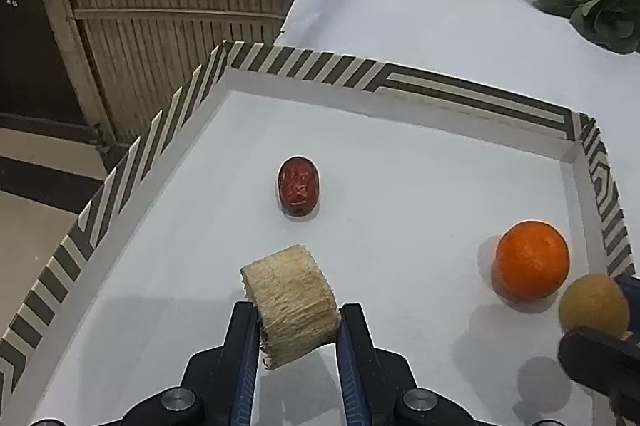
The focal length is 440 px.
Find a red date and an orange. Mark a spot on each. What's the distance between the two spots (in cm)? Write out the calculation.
Red date: pixel (298, 182), depth ≈ 20.2 cm
Orange: pixel (532, 255), depth ≈ 15.9 cm
Gap across the image ≈ 9.9 cm
Depth gap = 20.2 - 15.9 = 4.3 cm
Distance = √(gap across the image² + depth gap²) = √(9.9² + 4.3²) = 10.8 cm
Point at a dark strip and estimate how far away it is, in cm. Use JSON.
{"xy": [393, 85], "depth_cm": 23.6}
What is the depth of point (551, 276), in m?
0.156
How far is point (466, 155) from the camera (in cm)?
23.2
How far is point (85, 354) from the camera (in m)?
0.162
